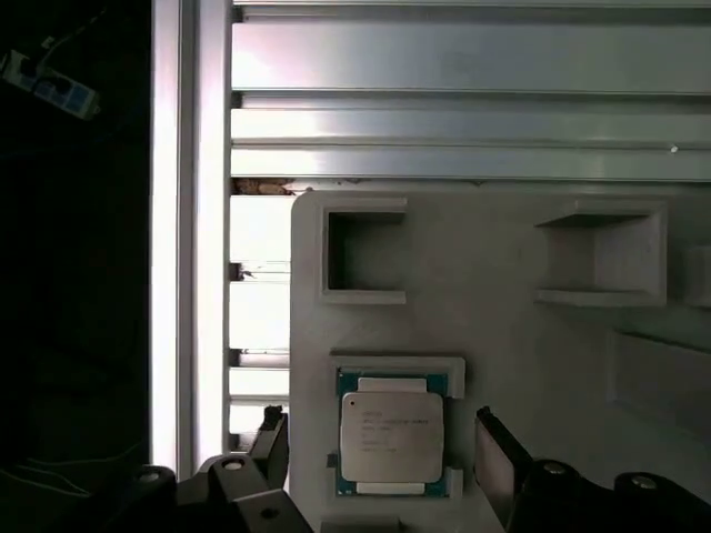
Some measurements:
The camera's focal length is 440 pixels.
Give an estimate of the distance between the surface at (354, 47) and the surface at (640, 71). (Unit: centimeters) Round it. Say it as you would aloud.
thirteen centimetres
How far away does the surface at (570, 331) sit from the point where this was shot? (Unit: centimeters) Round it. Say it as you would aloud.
nineteen centimetres
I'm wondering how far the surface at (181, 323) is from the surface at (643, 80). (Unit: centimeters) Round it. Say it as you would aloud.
twenty-four centimetres
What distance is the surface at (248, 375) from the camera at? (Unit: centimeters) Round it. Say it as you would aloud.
twenty centimetres
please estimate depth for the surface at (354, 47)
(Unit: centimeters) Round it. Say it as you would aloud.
twenty centimetres
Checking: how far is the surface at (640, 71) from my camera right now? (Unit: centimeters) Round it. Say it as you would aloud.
twenty centimetres
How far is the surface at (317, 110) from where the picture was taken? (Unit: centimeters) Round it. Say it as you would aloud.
twenty centimetres
